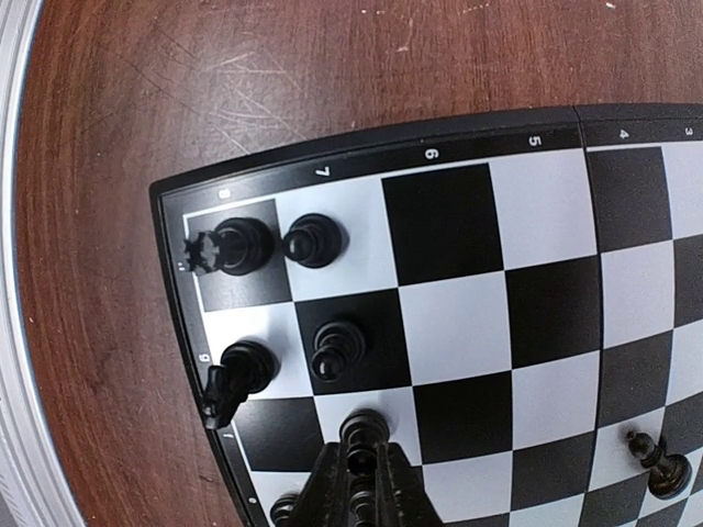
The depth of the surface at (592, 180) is 10cm.
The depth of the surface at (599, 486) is 11cm.
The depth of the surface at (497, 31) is 11cm.
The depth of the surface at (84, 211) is 13cm.
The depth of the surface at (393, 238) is 11cm.
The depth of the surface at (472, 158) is 10cm.
